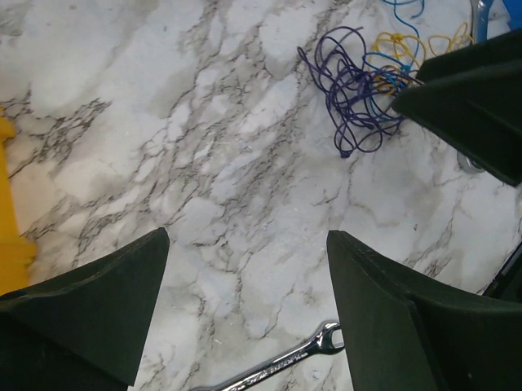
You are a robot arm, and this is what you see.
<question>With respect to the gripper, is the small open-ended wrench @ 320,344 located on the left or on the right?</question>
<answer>right</answer>
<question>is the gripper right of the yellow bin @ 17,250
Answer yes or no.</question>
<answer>yes</answer>
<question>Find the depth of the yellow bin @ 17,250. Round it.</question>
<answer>around 21 cm</answer>
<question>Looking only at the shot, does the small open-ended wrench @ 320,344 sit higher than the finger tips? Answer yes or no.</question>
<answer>no</answer>
